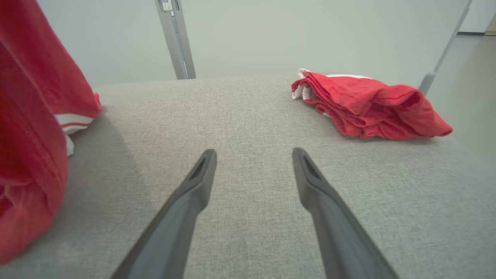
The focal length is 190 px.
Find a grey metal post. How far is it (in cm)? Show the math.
Pixel: (176, 38)
Edges: (166, 41), (188, 36)
Size in pixels = √((188 - 166)² + (41 - 36)²) = 23 px
True size ≈ 7.4 cm
Depth = focal length · true size / size in pixels = 190 · 7.4 / 23 = 61.1 cm
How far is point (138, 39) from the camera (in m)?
0.61
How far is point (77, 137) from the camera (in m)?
0.24
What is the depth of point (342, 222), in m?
0.07
